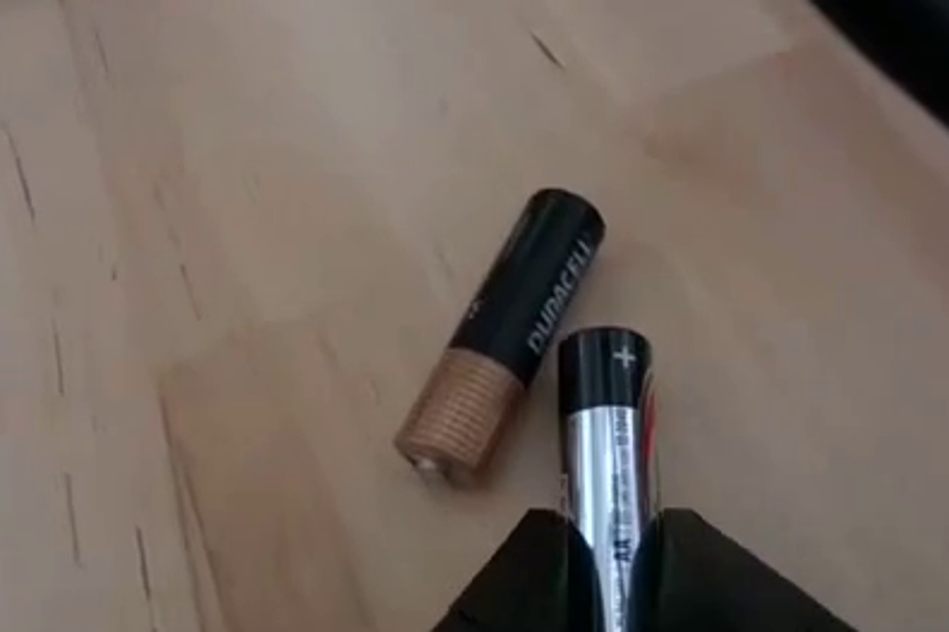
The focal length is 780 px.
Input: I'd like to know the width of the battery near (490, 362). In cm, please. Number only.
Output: 1.2
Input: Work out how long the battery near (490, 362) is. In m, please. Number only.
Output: 0.047
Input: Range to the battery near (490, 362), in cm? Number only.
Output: 10.7
